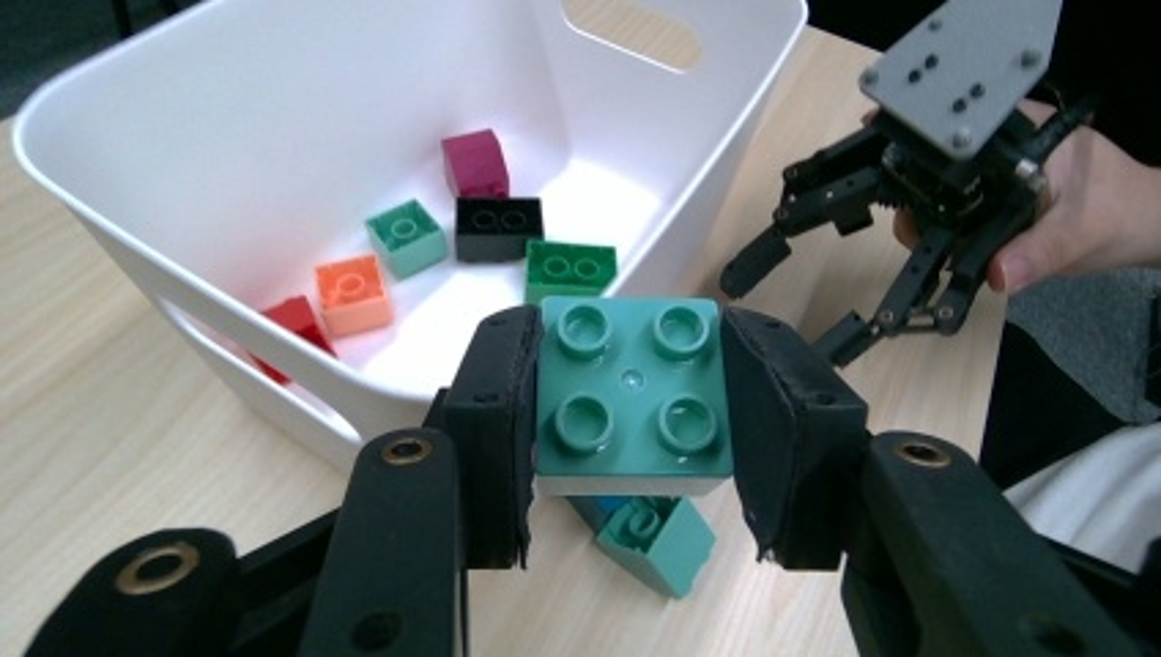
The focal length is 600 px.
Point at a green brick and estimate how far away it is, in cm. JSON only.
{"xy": [409, 239], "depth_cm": 31.4}
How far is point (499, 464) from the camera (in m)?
0.07
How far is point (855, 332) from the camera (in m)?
0.26
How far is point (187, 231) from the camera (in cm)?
23.3
